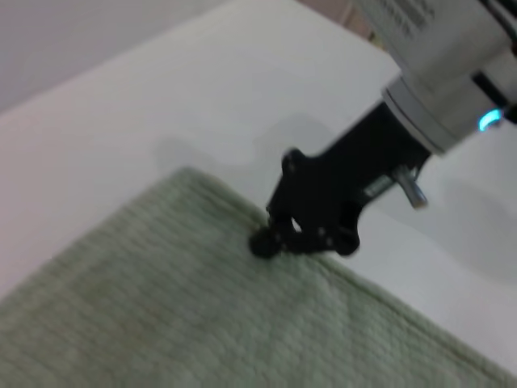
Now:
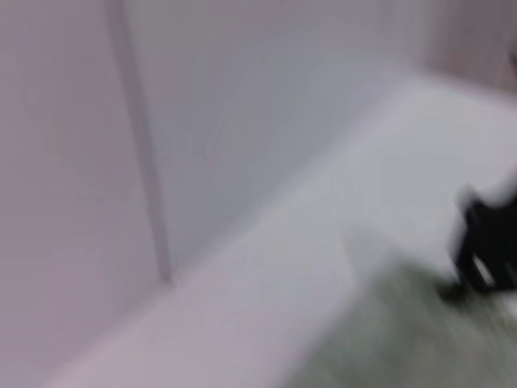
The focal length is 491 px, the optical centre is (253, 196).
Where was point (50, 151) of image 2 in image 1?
out of view
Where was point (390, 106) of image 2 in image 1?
[229, 41]
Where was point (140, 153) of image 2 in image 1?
out of view
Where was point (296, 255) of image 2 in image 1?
[82, 200]
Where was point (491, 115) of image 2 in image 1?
[326, 72]
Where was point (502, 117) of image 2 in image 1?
[336, 75]
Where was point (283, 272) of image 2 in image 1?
[62, 220]
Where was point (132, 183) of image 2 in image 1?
out of view
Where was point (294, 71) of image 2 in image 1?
out of view
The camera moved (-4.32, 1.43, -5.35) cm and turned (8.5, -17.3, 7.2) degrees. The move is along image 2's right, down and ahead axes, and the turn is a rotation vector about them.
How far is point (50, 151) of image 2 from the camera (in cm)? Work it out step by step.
Same point in image 1: out of view, so can't triangulate
Depth ≈ 30.3 cm
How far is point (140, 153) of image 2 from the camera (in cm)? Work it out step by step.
Same point in image 1: out of view, so can't triangulate
Depth ≈ 35.5 cm
